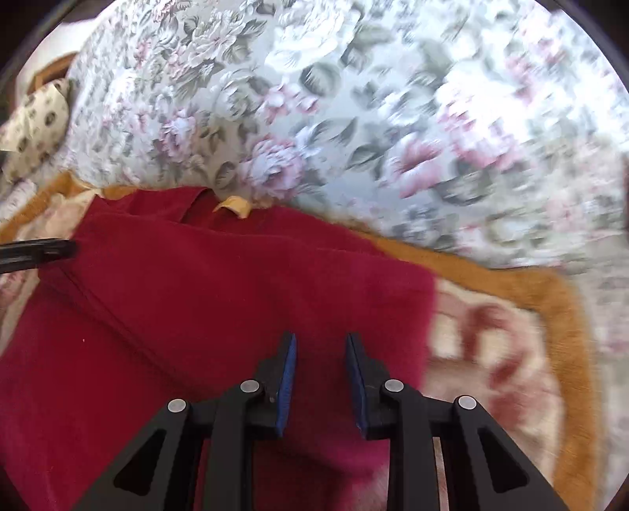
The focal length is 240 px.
### By how much does the camera's distance to the point at (126, 198) exceed its distance to the point at (186, 340)?
roughly 12.4 centimeters

### Distance from camera to the point at (138, 263) minus distance to the point at (289, 449): what is it?
roughly 6.3 centimeters

### How far does the point at (331, 151) lie from the point of view of this shot?
roughly 22.4 centimeters

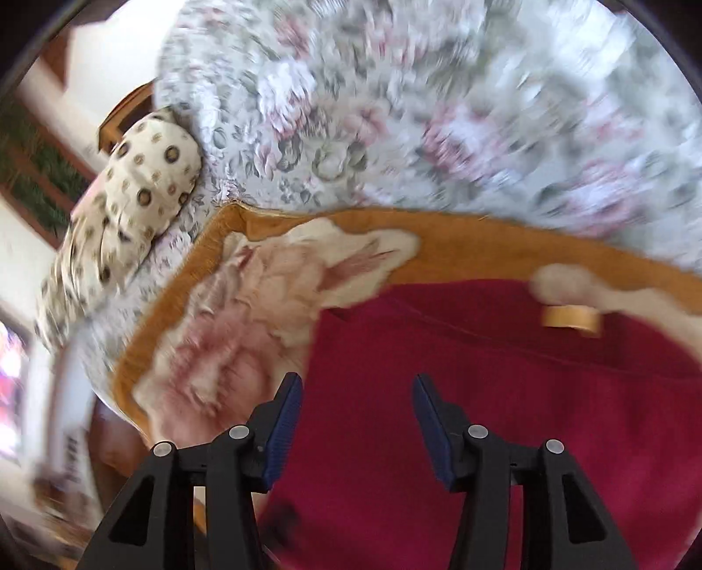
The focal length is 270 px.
### Distance from camera to the point at (564, 298) minus distance to the point at (230, 438): what is it?
roughly 10.9 centimeters

### How far does the point at (501, 137) lie from the point of view of this shot?
roughly 18.8 centimeters

